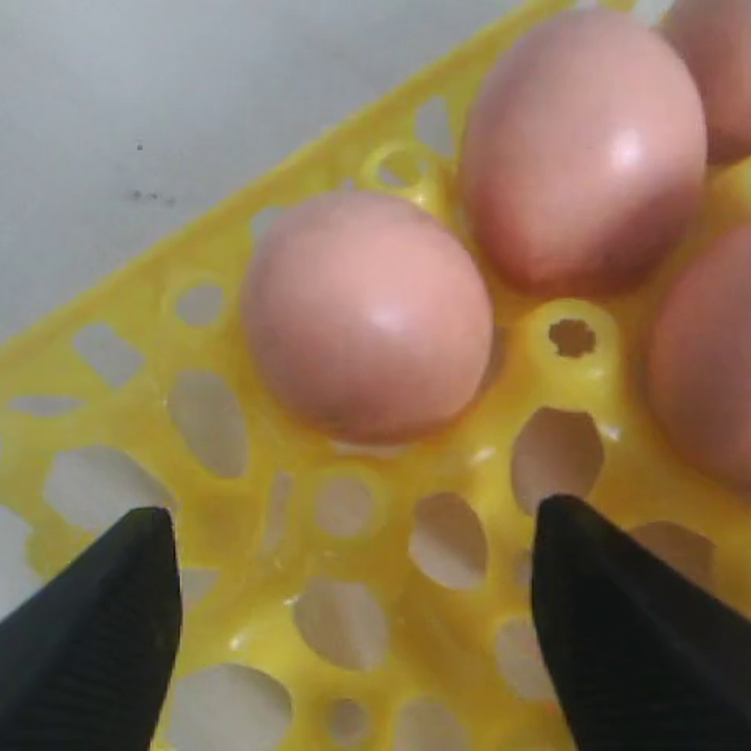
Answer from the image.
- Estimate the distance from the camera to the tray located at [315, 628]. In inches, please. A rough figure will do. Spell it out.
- Six inches.
